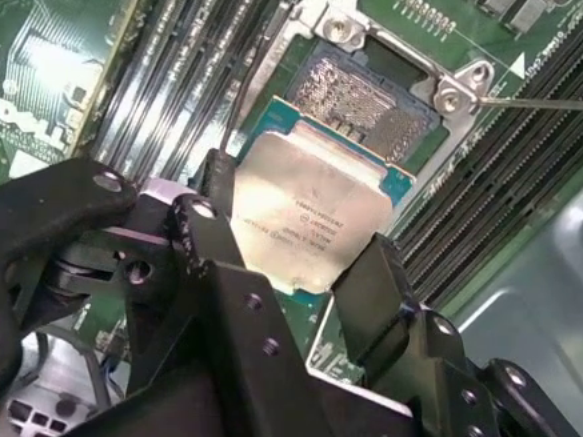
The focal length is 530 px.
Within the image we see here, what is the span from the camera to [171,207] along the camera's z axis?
116 millimetres

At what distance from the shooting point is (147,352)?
0.099 metres

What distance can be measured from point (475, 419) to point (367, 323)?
0.049 metres

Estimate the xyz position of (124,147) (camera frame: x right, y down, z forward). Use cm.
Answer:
(-6.2, -2.7, 19.5)

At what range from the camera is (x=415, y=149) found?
0.197 meters

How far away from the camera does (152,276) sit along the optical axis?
0.345ft

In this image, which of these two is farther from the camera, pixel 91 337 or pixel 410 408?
pixel 91 337

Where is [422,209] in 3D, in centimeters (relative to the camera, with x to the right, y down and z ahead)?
(5.2, -0.3, 21.3)

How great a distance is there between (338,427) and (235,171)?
0.078 meters

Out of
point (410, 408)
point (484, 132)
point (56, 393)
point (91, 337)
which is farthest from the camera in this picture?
point (56, 393)

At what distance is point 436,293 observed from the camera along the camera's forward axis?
0.231 meters

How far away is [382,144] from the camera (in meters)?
0.195

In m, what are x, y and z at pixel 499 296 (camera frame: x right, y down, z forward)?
(0.087, 0.033, 0.224)

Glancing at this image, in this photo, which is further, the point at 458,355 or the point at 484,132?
the point at 484,132

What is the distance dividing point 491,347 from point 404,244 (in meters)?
0.054

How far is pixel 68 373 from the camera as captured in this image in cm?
27.2

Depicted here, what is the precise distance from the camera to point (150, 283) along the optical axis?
0.105 metres

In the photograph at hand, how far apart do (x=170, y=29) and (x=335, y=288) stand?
0.101 meters

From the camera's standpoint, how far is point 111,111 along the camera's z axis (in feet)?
0.620

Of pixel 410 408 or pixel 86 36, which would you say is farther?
pixel 86 36

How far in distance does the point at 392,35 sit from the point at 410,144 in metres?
0.039

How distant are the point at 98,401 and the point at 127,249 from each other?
0.144 m

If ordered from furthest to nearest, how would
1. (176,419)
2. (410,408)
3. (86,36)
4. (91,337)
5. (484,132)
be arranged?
1. (91,337)
2. (484,132)
3. (86,36)
4. (410,408)
5. (176,419)
